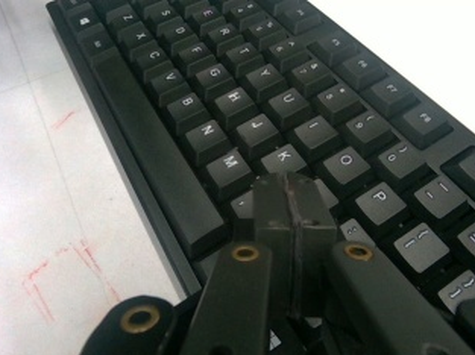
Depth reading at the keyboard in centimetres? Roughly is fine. Relative to the camera, the keyboard sits at a depth of 15cm.
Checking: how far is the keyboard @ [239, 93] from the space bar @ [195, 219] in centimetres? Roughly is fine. A string stretched from the keyboard @ [239, 93] to the space bar @ [195, 219] would measure 6cm.
